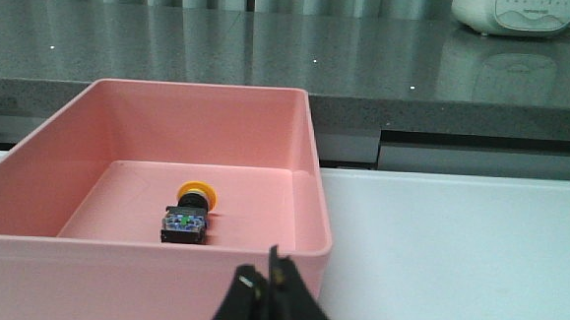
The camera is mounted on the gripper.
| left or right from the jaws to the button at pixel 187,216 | left |
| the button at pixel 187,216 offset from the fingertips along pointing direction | 0.29m |
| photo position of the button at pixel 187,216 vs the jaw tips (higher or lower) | higher |
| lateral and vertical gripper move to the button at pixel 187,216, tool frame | 0.07m left, 0.12m down |
